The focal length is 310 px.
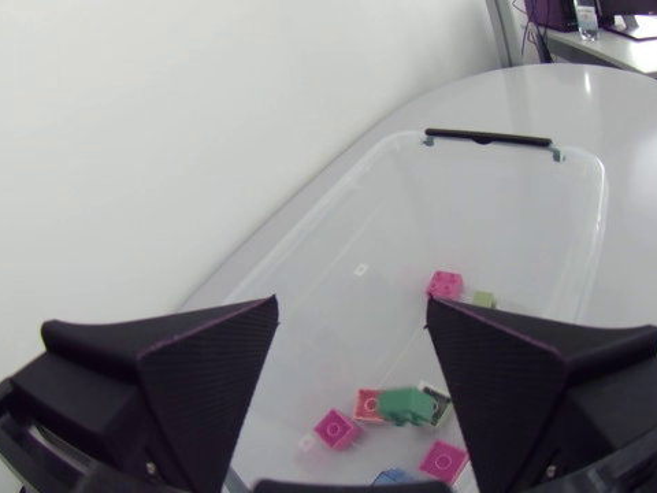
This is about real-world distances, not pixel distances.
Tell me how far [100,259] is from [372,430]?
485mm

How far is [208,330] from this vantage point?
0.223ft

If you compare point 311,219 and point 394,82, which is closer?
point 311,219

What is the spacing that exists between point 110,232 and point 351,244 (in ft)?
1.387

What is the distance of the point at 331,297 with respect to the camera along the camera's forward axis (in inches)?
10.03

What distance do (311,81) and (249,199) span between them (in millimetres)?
273

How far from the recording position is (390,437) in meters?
0.249

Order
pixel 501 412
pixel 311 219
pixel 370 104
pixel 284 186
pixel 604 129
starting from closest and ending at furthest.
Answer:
pixel 501 412 < pixel 311 219 < pixel 604 129 < pixel 284 186 < pixel 370 104

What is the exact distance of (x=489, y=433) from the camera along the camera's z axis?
65 millimetres

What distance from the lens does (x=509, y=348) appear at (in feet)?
0.190

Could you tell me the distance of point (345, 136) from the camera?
2.212 feet

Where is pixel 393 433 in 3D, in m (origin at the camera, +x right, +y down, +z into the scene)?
(0.057, 0.178, 0.251)

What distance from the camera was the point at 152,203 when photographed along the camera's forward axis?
18.23 inches

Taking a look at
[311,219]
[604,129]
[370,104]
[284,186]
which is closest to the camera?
[311,219]

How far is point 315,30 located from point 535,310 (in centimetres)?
63.2

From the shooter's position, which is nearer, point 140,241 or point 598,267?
point 598,267

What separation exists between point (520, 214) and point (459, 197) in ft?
0.192

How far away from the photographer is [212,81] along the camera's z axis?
1.495ft

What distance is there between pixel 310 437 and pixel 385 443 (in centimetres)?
7.8

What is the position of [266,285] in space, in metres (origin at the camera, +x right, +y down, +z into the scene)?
(-0.044, 0.028, 0.216)

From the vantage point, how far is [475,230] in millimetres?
275

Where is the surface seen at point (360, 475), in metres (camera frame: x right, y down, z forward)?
(0.025, 0.217, 0.233)
